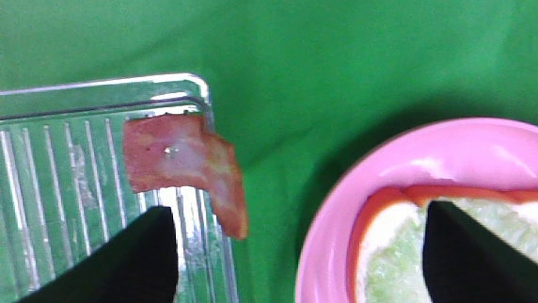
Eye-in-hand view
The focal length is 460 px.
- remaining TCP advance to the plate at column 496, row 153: 15.1 centimeters
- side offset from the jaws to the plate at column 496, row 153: right by 12.1 centimeters
